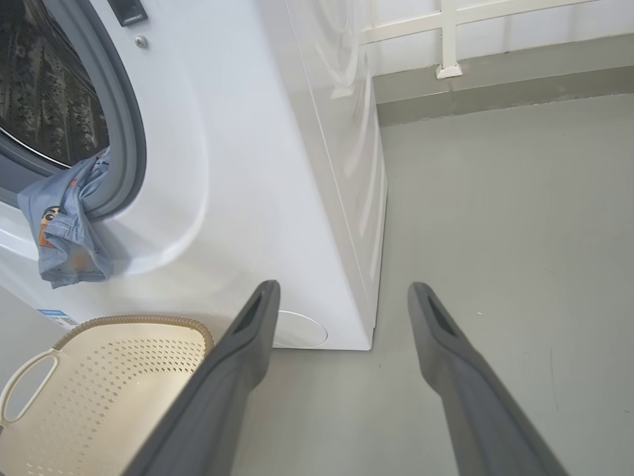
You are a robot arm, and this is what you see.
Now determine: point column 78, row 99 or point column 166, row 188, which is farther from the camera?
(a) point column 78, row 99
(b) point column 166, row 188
a

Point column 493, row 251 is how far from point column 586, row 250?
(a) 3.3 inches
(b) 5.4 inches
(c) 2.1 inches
b

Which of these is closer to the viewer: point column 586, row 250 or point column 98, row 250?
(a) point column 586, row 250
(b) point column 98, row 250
b

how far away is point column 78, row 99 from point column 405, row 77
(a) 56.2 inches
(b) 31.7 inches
b

